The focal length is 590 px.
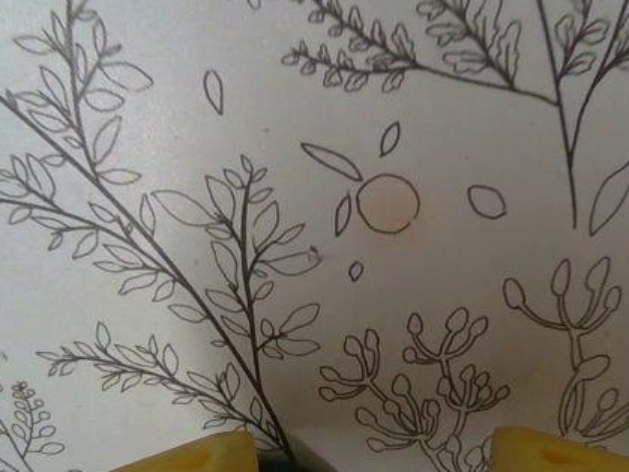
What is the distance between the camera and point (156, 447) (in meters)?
0.11

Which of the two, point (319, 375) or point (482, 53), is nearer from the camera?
point (482, 53)

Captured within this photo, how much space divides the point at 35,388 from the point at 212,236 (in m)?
0.04

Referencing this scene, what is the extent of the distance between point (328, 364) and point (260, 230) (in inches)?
1.01

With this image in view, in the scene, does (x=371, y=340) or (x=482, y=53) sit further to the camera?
(x=371, y=340)

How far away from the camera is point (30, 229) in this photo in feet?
0.30

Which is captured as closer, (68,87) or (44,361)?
(68,87)

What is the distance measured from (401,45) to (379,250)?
0.095 ft

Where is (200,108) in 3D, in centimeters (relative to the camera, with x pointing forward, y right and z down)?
(7.9, -1.5, -1.7)

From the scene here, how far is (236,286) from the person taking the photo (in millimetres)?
91

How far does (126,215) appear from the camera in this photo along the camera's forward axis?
0.288ft

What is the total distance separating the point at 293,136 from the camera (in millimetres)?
80

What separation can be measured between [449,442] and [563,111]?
0.06m

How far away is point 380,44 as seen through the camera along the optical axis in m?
0.07

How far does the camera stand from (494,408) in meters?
0.10

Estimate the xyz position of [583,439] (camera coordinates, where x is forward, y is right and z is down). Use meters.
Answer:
(0.097, 0.046, 0.035)

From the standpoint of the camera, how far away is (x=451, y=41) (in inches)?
2.83

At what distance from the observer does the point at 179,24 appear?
0.246ft

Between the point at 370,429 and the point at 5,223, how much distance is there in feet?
0.22

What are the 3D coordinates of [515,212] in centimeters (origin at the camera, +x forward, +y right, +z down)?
(8.1, 2.8, -0.3)

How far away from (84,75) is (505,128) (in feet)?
0.18
